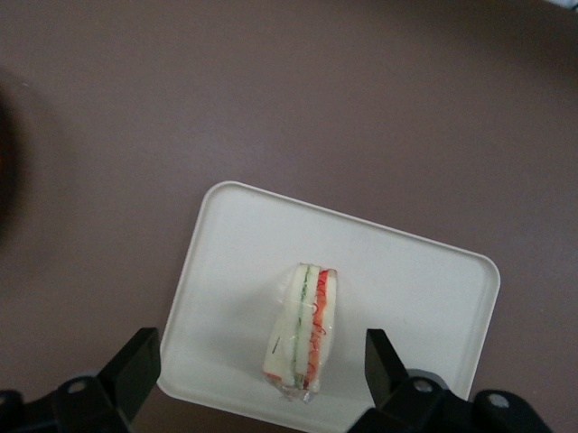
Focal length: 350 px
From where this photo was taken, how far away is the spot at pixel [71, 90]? 413 millimeters from the camera.
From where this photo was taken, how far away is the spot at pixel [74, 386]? 103 millimeters from the camera.
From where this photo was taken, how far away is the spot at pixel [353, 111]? 432 millimeters from the camera.
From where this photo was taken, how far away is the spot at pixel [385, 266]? 433 millimeters from the camera.
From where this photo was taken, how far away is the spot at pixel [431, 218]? 437 millimeters from the camera.
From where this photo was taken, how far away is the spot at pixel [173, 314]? 418 millimeters from the camera.
